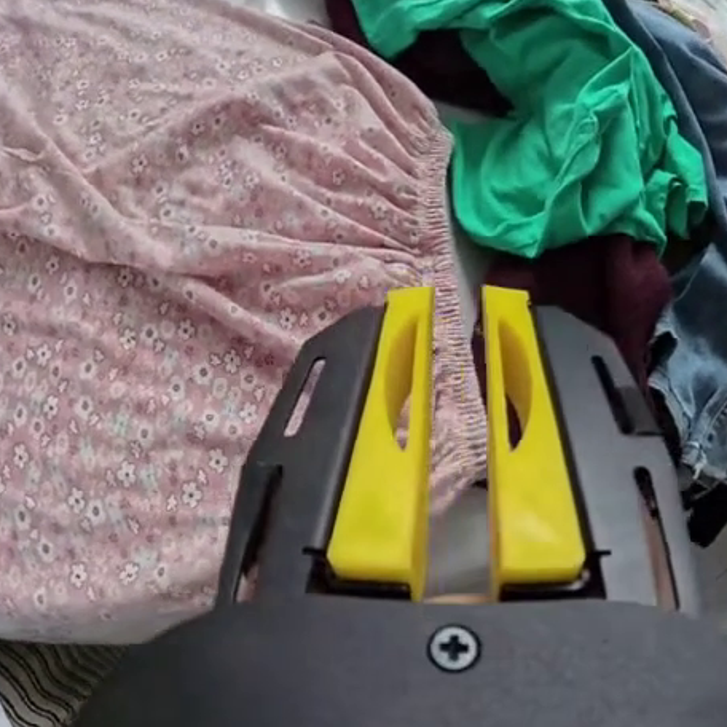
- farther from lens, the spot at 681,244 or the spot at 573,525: The spot at 681,244.
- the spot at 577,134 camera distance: 0.277 meters.
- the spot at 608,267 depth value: 0.309 meters.
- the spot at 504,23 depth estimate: 0.334 meters.
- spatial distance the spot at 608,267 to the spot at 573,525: 0.309 meters.
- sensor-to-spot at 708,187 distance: 0.315 meters.
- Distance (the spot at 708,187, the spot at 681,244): 0.063 meters.
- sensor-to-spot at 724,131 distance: 0.312 meters.
